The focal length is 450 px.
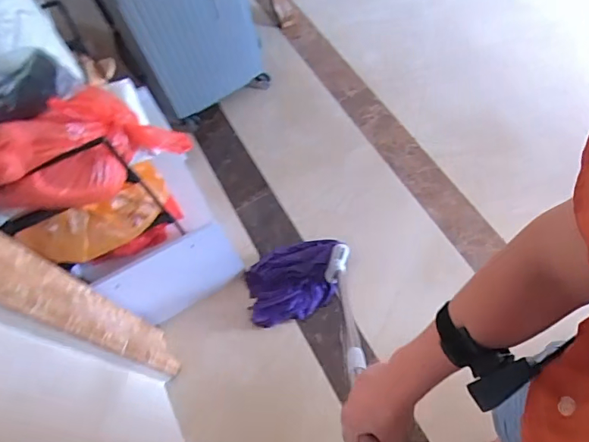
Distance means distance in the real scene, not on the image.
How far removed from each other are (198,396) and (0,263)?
2.547 feet

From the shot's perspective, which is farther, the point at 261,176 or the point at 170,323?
the point at 261,176

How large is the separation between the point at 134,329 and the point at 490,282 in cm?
101.5

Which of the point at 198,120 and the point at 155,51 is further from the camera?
the point at 198,120

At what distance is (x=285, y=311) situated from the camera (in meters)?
1.395

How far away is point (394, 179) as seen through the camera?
5.206 ft

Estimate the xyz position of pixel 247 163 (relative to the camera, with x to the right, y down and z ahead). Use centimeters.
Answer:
(-17.1, -22.1, 172.3)

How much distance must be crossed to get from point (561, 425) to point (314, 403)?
3.439 feet

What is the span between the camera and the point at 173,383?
1378 mm

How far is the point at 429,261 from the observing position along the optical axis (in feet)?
4.549

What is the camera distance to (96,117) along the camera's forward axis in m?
0.839

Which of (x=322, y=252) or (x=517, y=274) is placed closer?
(x=517, y=274)

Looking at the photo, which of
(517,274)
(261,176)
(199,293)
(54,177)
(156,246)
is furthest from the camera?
(261,176)

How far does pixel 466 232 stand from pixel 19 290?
4.060 ft

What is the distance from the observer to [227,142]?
5.942ft

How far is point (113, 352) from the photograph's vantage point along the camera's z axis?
43.06 inches

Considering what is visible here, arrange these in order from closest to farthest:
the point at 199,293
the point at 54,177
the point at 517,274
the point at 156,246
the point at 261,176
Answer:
the point at 517,274 → the point at 54,177 → the point at 156,246 → the point at 199,293 → the point at 261,176

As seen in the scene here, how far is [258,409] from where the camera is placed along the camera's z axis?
4.597ft

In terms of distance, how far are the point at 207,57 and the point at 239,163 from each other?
15.98 inches

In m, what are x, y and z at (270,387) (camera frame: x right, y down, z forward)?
(-0.066, 0.501, 1.411)

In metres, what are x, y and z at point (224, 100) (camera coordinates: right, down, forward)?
(-0.274, -0.489, 1.828)

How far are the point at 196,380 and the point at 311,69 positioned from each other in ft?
4.306

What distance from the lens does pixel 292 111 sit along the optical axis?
1.816 m
